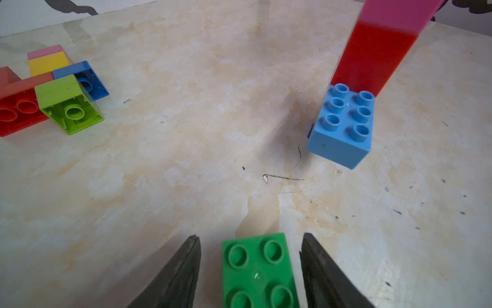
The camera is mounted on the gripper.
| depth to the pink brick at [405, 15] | 3.4 in. |
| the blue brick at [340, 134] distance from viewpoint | 3.9 in. |
